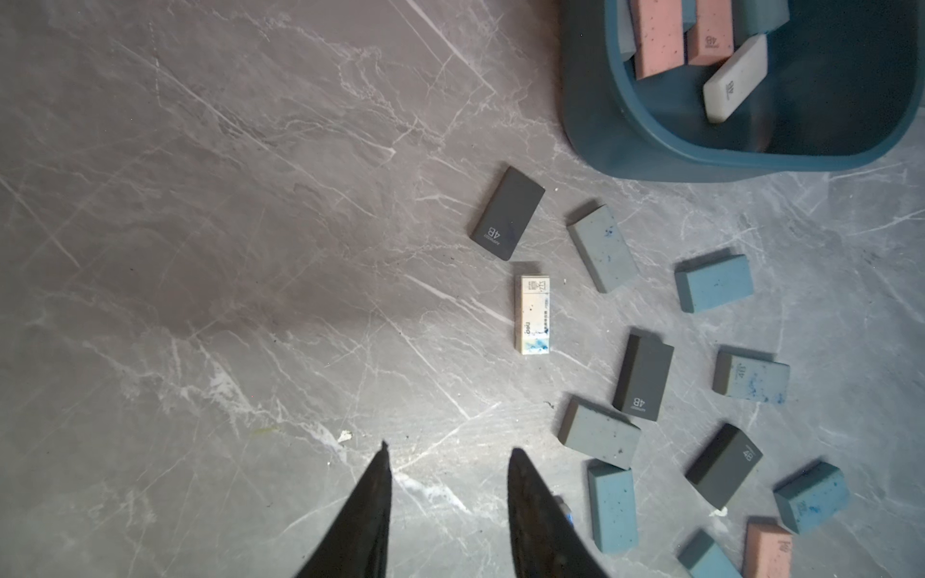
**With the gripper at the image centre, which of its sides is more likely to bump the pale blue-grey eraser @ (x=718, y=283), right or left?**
Right.

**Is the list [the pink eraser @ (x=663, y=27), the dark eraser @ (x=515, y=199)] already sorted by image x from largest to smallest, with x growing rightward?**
Yes.

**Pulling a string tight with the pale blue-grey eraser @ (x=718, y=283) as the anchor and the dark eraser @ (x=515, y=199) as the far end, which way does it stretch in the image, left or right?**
Left.

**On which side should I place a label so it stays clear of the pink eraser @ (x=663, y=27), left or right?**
Left.

